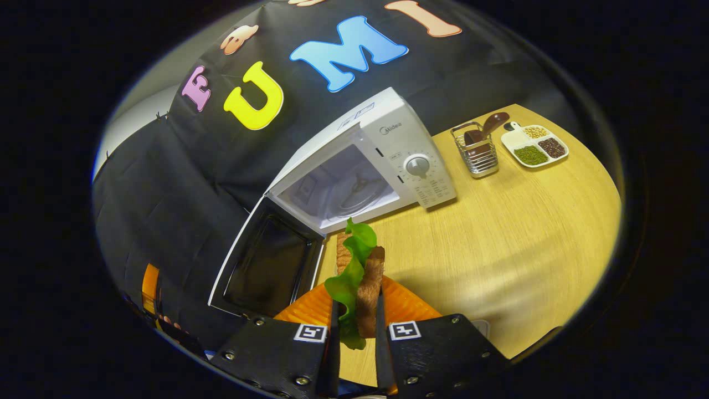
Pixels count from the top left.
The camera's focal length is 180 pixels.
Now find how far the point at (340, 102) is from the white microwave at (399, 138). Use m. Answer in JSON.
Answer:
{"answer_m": 0.425}
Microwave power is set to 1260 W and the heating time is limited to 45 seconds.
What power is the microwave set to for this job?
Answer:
1260 W
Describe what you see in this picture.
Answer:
A gripper holds a green leafy item and a brown item in front of an open white microwave on a wooden table, with a metal basket and a divided tray of grains or beans to the right and colorful letters on a dark backdrop.
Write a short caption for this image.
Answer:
A gripper holds food-like items in front of an open microwave.
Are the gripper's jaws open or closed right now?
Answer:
Closed around an item
